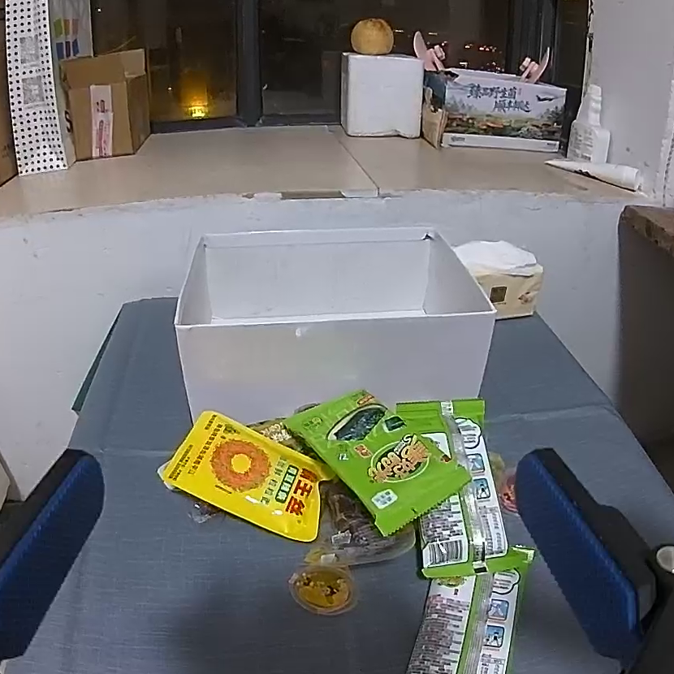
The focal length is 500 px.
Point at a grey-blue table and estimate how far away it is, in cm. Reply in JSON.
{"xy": [177, 663], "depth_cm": 26.6}
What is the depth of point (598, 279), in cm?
84.1
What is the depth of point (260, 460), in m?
0.397
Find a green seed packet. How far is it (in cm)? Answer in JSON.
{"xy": [377, 461], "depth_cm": 36.1}
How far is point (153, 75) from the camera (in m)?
1.079
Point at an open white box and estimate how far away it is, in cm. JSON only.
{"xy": [333, 347], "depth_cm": 43.1}
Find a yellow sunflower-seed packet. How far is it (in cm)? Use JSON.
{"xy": [245, 486], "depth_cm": 37.7}
